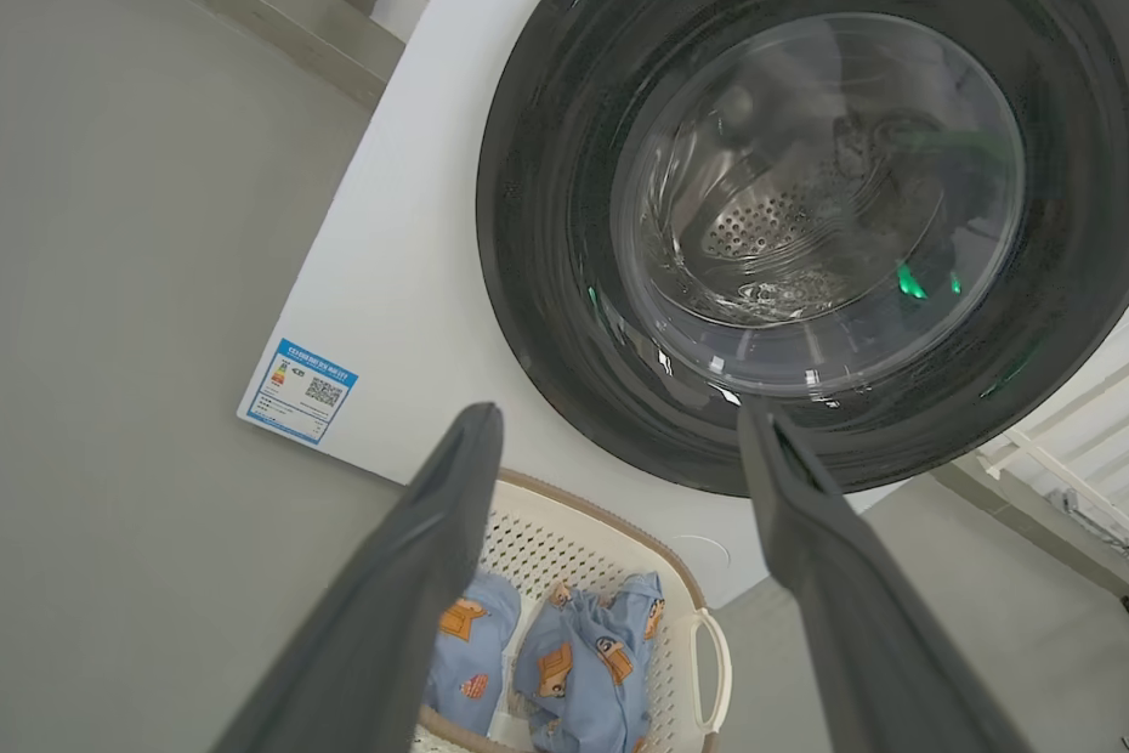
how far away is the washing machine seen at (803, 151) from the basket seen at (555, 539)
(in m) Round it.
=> 0.41 meters
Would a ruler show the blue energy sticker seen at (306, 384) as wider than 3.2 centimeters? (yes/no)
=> yes
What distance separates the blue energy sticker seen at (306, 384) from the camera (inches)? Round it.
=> 19 inches
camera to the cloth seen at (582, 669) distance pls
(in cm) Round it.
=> 49 centimeters
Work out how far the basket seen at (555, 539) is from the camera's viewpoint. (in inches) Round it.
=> 22 inches
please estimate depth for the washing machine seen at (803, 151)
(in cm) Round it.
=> 44 centimeters
